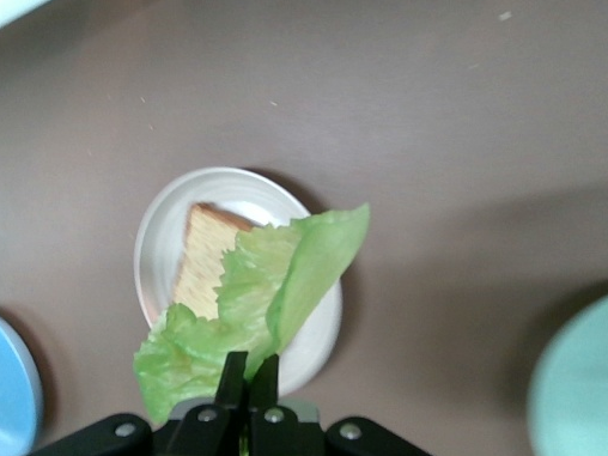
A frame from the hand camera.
Which is the more distant of the beige plate near (165, 223) and the leaf near (259, 295)?
The beige plate.
Which is the more distant of the spot at pixel (60, 31) and the spot at pixel (542, 396)?
The spot at pixel (60, 31).
Which is the more distant of the spot at pixel (458, 423) and the spot at pixel (292, 450)?
The spot at pixel (458, 423).
What's the camera's distance to the spot at pixel (352, 424)?
112 millimetres.
What's the camera's distance to the spot at pixel (316, 425)?
123 millimetres.
What's the depth to the spot at pixel (202, 448)?
105 millimetres.
Now find how far the beige plate near (165, 223) is from the leaf near (259, 295).
266 millimetres.
